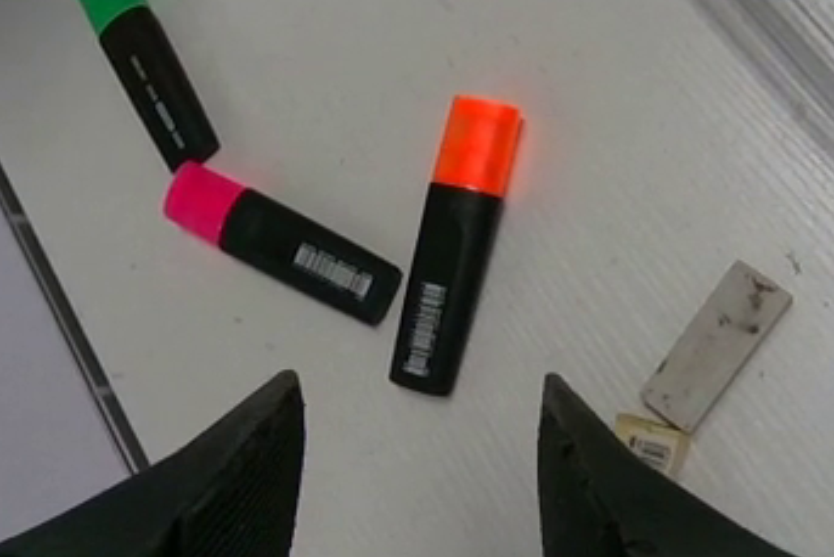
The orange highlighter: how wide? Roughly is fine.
26 millimeters.
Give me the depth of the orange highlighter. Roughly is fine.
333 millimeters.
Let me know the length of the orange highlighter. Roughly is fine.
105 millimeters.
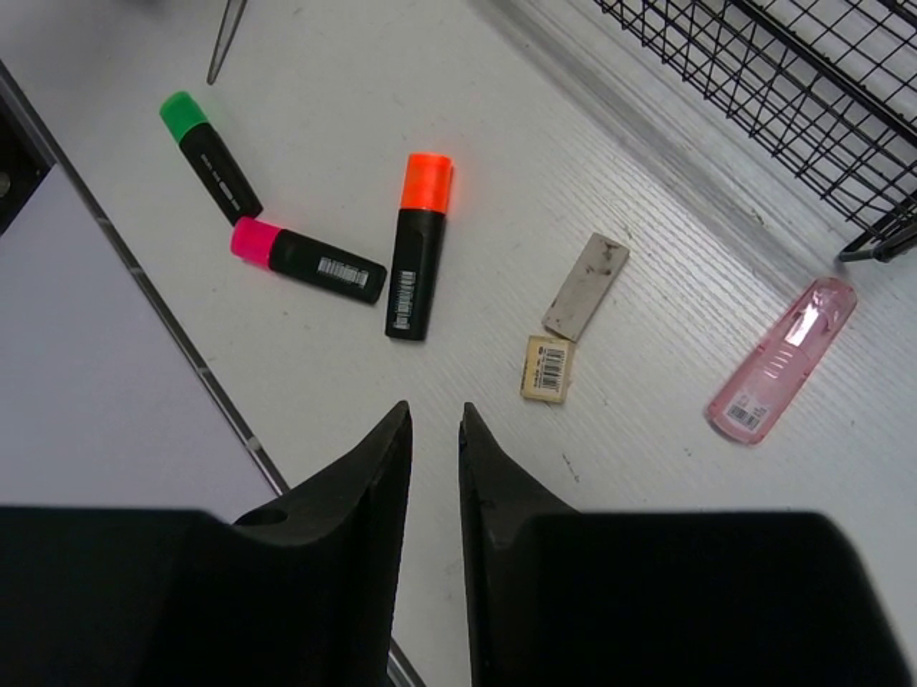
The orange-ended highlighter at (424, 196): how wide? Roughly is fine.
25 millimeters.
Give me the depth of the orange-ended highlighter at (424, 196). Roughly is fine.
312 millimeters.
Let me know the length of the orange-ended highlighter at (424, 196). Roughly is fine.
104 millimeters.
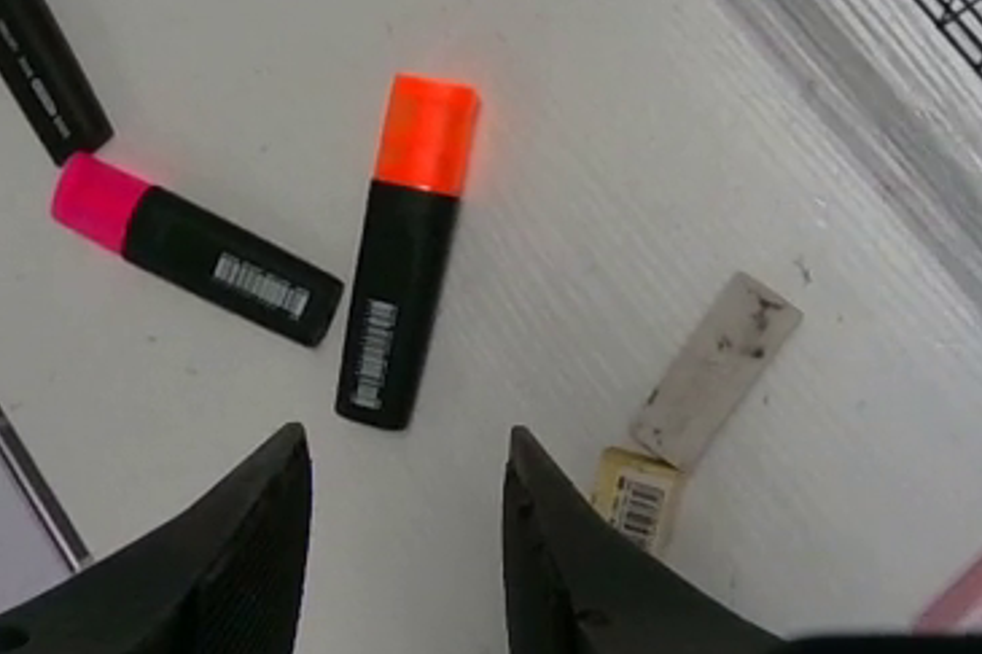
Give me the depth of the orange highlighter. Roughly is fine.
309 millimeters.
